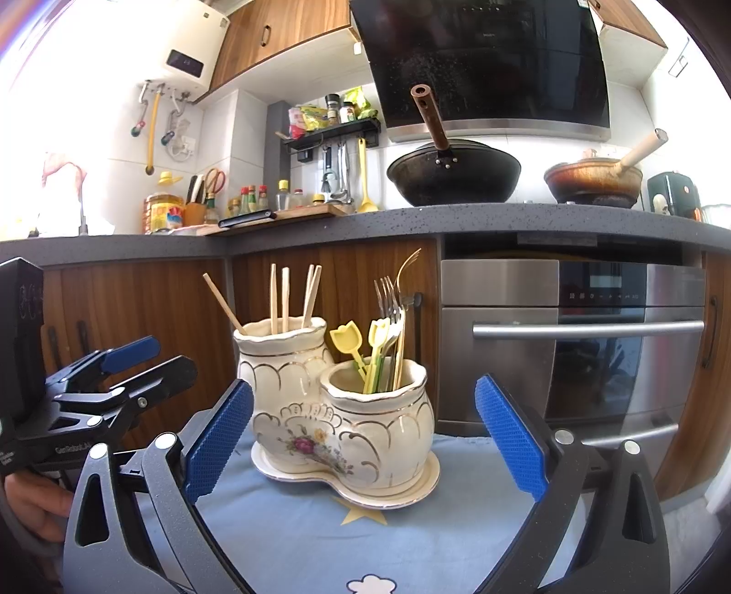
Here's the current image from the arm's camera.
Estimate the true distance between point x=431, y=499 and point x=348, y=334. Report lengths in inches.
6.6 inches
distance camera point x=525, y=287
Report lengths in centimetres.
39.7 centimetres
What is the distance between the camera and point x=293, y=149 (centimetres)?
108.1 centimetres
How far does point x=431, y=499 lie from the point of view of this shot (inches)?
7.7 inches
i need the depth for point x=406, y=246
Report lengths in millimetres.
460 millimetres
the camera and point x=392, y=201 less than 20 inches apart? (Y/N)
N
